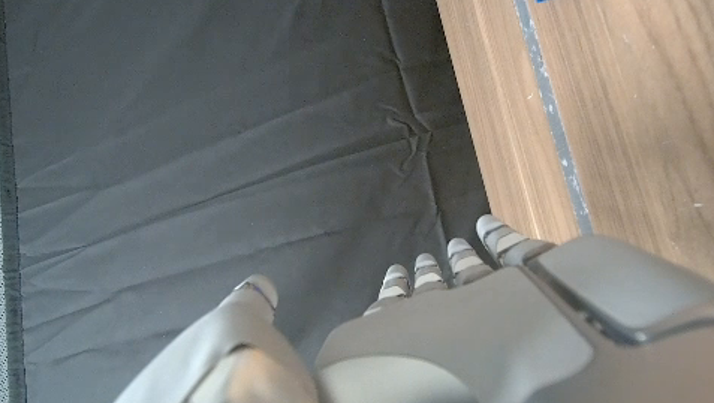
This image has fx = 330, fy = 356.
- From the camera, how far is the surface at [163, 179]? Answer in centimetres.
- about 59.6 cm
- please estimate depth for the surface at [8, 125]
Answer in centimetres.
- about 70.0 cm
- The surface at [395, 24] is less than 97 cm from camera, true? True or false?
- true
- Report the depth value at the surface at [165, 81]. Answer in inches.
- about 24.5 in
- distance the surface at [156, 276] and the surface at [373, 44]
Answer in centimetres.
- about 50.6 cm
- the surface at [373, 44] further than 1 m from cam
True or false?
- false
